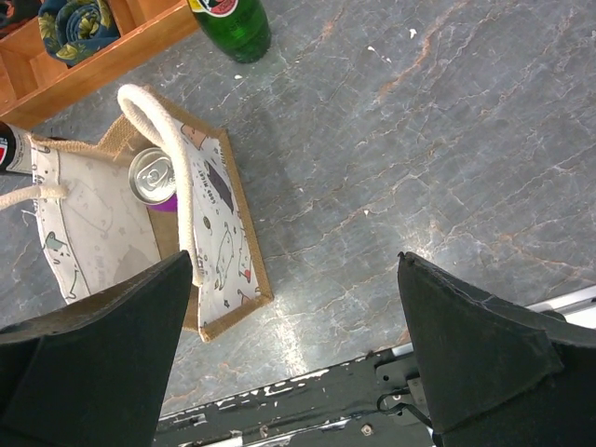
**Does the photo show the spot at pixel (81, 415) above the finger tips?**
No.

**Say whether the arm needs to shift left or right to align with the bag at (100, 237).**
Left.

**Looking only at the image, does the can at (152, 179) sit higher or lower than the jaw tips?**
The can at (152, 179) is higher in the image.

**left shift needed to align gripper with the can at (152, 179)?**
yes

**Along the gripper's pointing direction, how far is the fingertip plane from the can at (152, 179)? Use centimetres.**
About 16.8 centimetres, forward only.

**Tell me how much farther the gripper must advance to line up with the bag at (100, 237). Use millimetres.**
151 millimetres or so.

